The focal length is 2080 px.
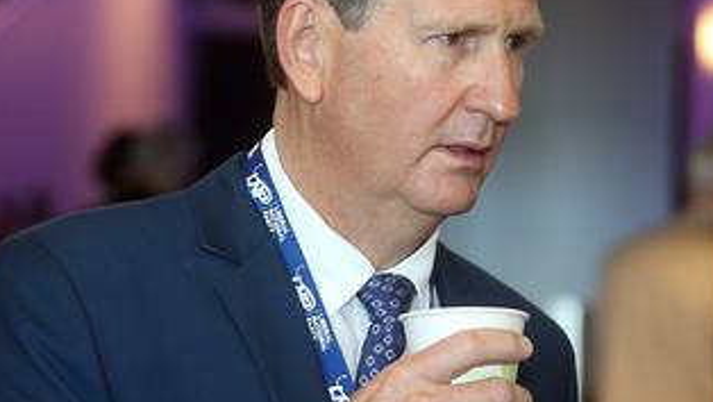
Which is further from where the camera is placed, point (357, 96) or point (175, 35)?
point (175, 35)

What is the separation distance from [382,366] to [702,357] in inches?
126

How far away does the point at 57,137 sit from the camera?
47.5 feet

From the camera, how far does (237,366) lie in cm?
228

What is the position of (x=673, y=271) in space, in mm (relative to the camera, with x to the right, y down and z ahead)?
(842, 187, 5500)

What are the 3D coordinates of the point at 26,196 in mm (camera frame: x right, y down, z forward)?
(-2263, -30, 14339)

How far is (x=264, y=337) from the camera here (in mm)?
2286

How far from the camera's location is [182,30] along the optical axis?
1519 cm

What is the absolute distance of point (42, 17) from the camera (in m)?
14.2

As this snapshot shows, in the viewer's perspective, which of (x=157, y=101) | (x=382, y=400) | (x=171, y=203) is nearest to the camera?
(x=382, y=400)

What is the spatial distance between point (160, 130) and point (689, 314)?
58.6 inches

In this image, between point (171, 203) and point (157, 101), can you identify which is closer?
point (171, 203)

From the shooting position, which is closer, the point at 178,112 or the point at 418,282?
the point at 418,282

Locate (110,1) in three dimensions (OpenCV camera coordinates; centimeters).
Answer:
(-171, -139, 1459)

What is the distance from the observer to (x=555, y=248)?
6.03 metres

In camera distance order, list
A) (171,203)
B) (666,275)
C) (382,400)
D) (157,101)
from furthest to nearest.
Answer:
(157,101), (666,275), (171,203), (382,400)

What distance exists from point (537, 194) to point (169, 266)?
12.6 feet

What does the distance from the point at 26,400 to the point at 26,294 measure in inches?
4.9

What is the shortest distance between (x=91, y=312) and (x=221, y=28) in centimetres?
1337

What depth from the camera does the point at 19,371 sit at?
2.21m

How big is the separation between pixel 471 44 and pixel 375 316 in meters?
0.33

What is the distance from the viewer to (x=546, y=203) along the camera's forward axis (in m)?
6.09

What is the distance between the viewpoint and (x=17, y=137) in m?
14.5
